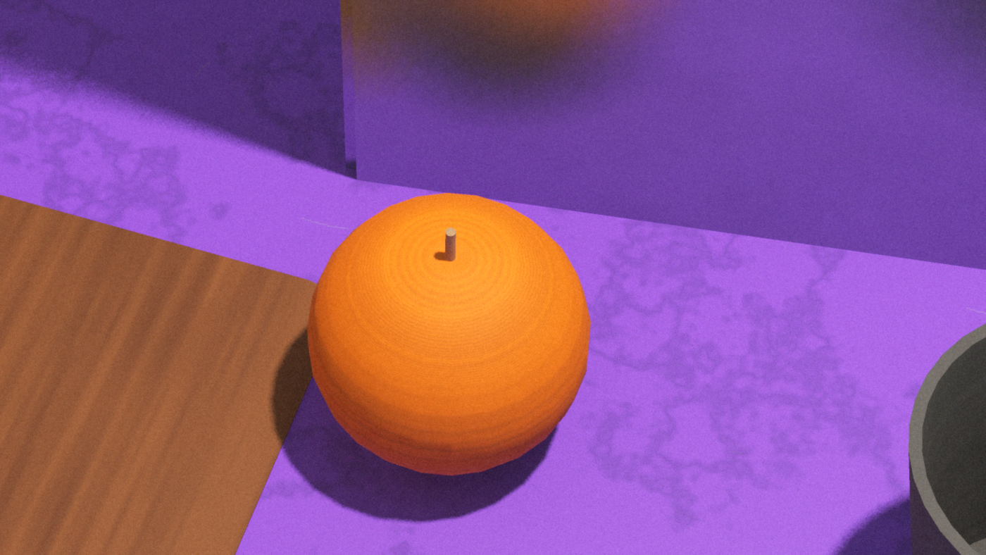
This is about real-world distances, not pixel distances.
[request] Tell me how far it is between point x=772, y=283 and point x=172, y=541.
[reply] About 174 mm
[request] Point x=362, y=340 — depth?
[reply] About 694 mm
[request] How far away from the viewer does point x=484, y=409 sit?
[reply] About 693 mm
[request] depth of point x=772, y=283
[reply] About 773 mm
[request] Depth reading at point x=172, y=541?
[reply] About 722 mm
